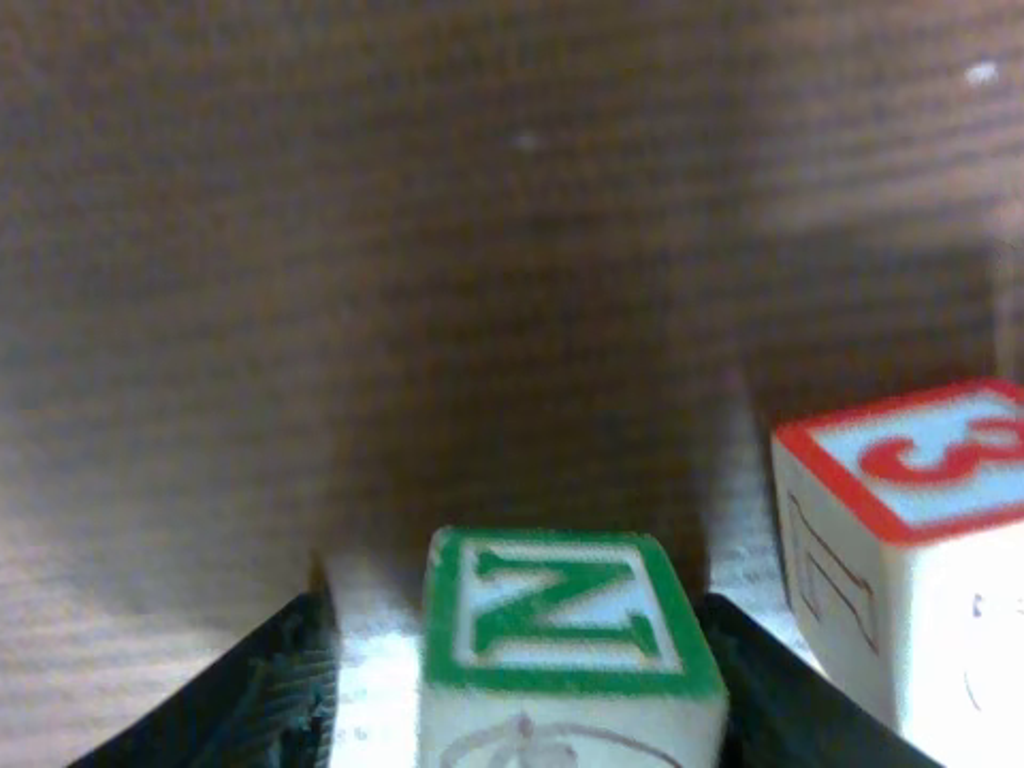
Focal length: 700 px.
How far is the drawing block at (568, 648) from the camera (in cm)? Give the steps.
Physical size ≈ 3.0 cm
Opposite edges: (425, 648), (707, 648)
Apparent size = 707 - 425 = 282 px
Distance = focal length · physical size / apparent size = 700 · 3.0 / 282 = 7.4 cm
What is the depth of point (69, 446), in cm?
8.7
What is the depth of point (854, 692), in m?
0.077
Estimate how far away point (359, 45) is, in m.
0.074
